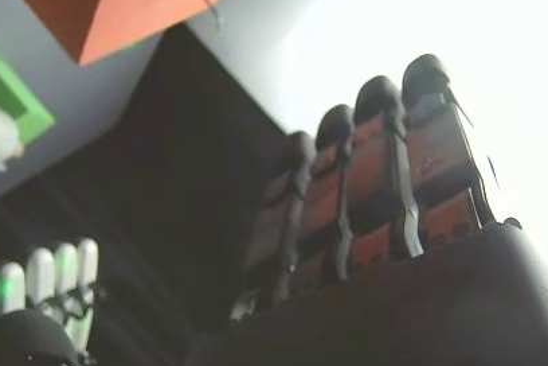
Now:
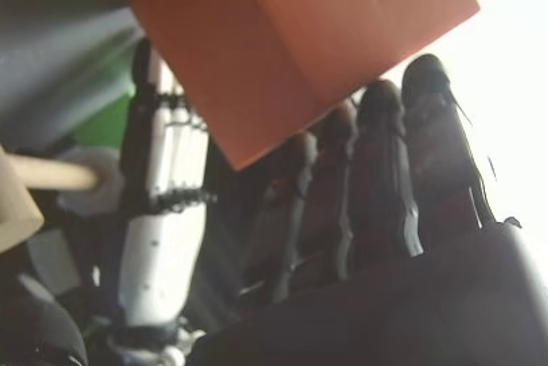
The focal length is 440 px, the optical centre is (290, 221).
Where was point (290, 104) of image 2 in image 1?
out of view
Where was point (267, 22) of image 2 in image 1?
out of view
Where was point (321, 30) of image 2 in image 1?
out of view
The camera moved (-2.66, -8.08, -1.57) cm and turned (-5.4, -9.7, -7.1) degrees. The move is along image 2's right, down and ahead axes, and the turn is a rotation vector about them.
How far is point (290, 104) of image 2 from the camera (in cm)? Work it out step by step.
In image 1: out of view, so can't triangulate
Depth ~ 16.4 cm
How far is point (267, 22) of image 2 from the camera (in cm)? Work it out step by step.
In image 1: out of view, so can't triangulate
Depth ~ 14.7 cm
